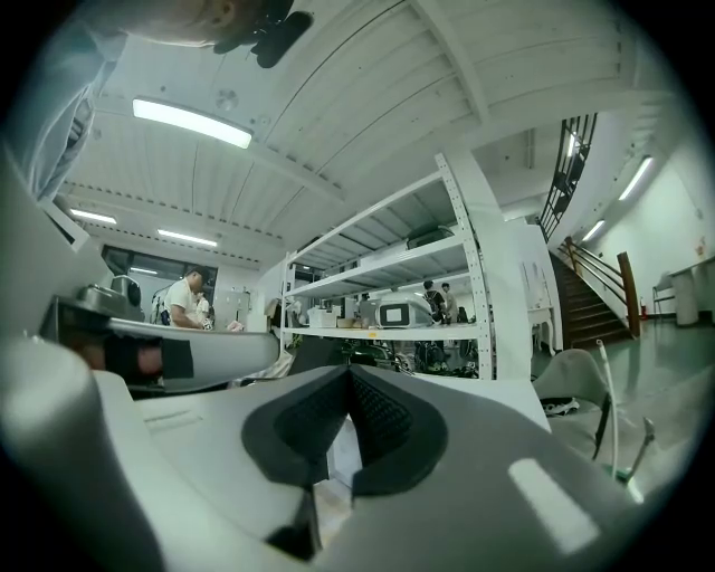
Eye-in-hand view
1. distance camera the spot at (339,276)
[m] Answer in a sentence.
Judging by eye, the spot at (339,276) is 1.25 metres from the camera.
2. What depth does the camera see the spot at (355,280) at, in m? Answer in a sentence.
In this image, the depth of the spot at (355,280) is roughly 1.41 metres.
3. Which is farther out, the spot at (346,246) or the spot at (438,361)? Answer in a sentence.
From the camera's viewpoint, the farther of the spot at (346,246) and the spot at (438,361) is the spot at (438,361).
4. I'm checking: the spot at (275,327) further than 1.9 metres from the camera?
yep
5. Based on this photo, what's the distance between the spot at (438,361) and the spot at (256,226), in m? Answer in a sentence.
As the crow flies, the spot at (438,361) to the spot at (256,226) is 3.78 metres.
